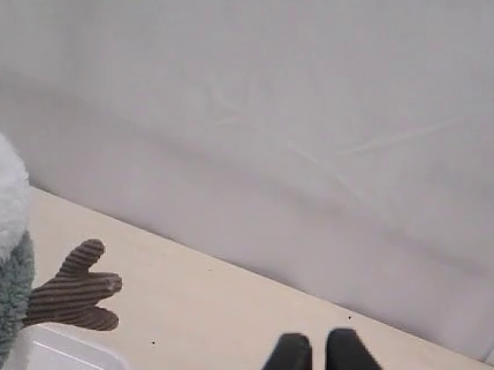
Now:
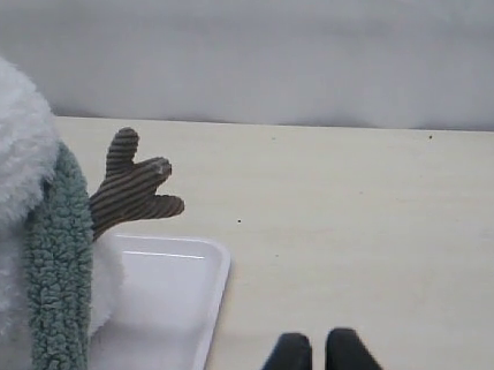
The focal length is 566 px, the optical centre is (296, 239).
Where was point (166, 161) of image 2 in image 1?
[119, 280]
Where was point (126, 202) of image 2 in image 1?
[65, 305]
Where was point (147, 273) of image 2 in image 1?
out of view
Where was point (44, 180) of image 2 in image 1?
out of view
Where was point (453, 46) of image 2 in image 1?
[390, 248]
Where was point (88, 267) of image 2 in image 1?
[2, 359]
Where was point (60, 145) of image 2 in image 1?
[24, 232]
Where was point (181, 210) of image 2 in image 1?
[113, 327]
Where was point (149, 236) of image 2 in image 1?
[59, 332]
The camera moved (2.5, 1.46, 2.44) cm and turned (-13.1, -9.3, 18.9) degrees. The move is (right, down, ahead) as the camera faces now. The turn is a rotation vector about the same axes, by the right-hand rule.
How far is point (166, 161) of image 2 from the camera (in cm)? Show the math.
Same point in image 1: (119, 280)
Lens distortion: small
Without the rotation = (119, 280) rotated by (13.1, 9.3, -18.9) degrees = (216, 191)
Shift in x = 216 - 166 = 50 px
Pixels from centre = 216 - 296 = -80 px
Depth = (focal length * move right - pixels from centre * move ahead) / shift = (566 * 2.5 - (-80) * 2.44) / 50 = (1415 - (-195.2)) / 50 = 1610.2 / 50 = 32.2 cm
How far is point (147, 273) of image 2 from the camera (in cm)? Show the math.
Same point in image 1: out of view, so can't triangulate
Depth: about 44.3 cm
